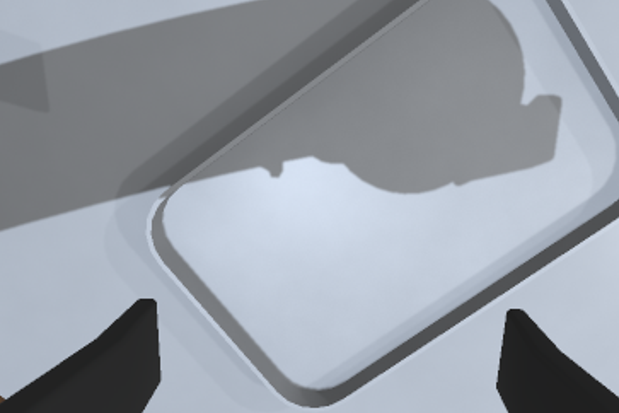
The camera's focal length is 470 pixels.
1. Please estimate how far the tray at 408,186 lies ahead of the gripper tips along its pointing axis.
Roughly 130mm.
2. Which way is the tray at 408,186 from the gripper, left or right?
Pretty sure it's right.
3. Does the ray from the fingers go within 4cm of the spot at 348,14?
No
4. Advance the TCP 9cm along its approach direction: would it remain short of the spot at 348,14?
Yes
